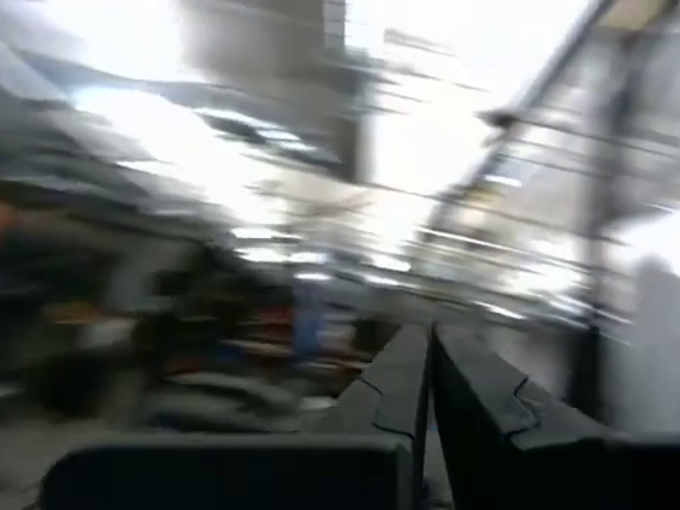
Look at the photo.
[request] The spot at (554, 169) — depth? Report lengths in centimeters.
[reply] Looks like 268.7 cm.
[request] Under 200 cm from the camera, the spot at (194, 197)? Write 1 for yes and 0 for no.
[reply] 0
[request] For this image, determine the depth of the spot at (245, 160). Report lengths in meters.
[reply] Estimated at 3.683 m.
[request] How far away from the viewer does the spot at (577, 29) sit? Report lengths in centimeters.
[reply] Close to 196.0 cm.
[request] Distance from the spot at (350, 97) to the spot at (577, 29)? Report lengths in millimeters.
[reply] My estimate is 1295 mm.
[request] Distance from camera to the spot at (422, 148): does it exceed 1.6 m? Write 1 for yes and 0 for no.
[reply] 1
